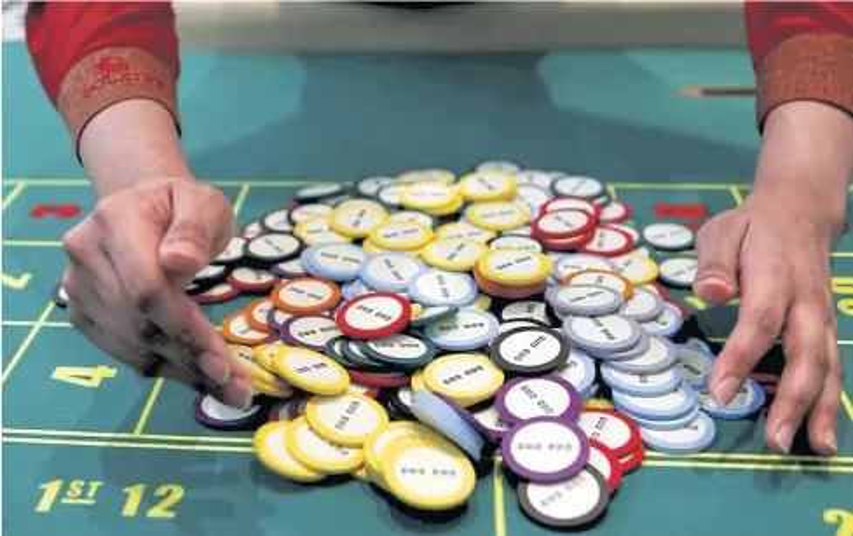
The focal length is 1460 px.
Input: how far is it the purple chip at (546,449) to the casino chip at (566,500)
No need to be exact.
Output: roughly 27 mm
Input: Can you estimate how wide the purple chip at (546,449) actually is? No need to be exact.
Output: roughly 39 mm
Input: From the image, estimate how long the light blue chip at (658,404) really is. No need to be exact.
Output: roughly 38 mm
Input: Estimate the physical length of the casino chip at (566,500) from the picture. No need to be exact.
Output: roughly 39 mm
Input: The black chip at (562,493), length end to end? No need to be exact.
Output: roughly 38 mm
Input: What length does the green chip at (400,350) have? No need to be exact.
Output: roughly 37 mm
